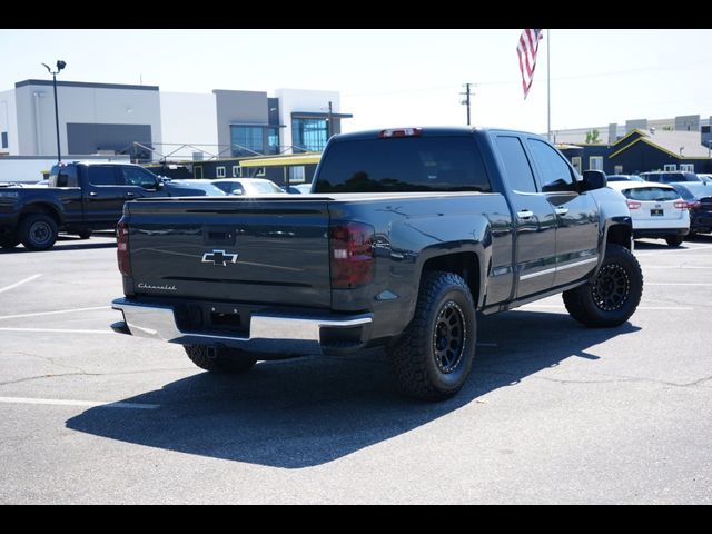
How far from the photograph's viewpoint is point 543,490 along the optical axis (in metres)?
4.30

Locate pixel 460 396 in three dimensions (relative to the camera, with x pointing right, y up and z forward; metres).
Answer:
(0.75, -0.94, 6.26)

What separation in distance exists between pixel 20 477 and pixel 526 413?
312cm

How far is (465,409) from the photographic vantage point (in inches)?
232

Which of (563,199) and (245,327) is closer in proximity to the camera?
(245,327)

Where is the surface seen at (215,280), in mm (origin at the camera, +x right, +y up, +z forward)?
(-936, -92, 5762)

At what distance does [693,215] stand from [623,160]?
49.6 m

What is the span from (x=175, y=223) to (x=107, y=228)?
636 inches

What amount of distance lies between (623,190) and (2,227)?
46.5ft

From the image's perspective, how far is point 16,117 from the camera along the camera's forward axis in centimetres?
7838

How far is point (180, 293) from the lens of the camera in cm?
596

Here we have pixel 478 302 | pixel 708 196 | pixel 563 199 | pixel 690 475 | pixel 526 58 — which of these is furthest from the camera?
pixel 526 58

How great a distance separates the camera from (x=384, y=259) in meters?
5.45

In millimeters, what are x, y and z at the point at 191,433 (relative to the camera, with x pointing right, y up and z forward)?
(-1035, -1049, 5465)

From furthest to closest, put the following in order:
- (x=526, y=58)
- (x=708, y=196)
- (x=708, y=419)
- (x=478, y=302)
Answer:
(x=526, y=58), (x=708, y=196), (x=478, y=302), (x=708, y=419)

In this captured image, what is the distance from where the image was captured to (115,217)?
2139cm

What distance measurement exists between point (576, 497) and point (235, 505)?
165 cm

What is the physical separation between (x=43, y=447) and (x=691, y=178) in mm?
42182

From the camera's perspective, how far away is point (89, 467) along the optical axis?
189 inches

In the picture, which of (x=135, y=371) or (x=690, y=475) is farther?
(x=135, y=371)

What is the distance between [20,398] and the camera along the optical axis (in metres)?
6.34

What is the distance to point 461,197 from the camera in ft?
20.7
